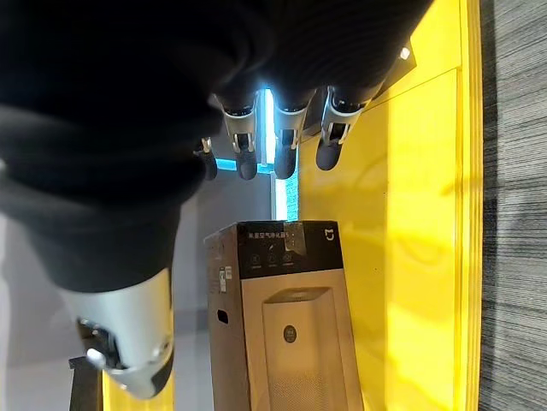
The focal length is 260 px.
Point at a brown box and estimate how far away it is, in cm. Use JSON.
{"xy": [284, 350], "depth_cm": 51.8}
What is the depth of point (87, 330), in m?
0.085
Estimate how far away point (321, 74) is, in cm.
7.3
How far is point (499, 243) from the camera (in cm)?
47.1
